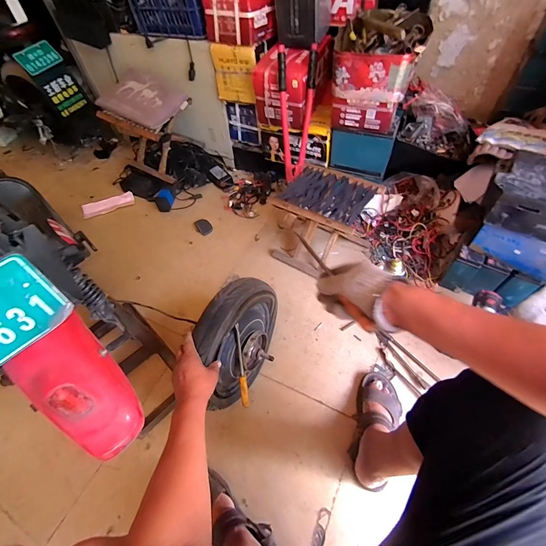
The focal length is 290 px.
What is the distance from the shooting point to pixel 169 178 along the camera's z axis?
1428 mm

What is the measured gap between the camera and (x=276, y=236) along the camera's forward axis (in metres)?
1.273

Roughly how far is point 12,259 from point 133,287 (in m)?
0.826

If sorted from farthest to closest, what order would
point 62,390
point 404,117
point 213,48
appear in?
1. point 404,117
2. point 213,48
3. point 62,390

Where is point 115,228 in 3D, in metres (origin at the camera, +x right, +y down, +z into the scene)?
(-0.721, -0.204, 1.348)

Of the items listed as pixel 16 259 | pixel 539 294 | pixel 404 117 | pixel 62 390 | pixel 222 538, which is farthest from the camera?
pixel 404 117

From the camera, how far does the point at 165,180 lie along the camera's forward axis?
1425 mm

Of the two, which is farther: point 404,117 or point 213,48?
point 404,117

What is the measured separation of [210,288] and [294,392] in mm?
503

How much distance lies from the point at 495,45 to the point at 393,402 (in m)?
1.425

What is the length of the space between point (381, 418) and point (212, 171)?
1255 millimetres

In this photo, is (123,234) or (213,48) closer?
(213,48)

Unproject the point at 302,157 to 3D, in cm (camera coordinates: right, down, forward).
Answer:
(12.4, -47.9, 122.6)

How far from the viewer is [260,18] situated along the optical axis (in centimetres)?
105.4

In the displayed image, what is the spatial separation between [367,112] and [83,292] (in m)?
1.015

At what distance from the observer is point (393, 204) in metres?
1.238

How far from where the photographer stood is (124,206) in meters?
1.448

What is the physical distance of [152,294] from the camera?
1105 mm

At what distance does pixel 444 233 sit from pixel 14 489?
1.581 meters

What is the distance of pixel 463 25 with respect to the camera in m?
1.159

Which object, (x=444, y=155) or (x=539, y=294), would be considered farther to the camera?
(x=444, y=155)

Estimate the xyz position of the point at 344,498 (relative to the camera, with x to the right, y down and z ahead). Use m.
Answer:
(0.180, 0.571, 0.745)

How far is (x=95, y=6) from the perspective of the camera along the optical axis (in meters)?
1.231
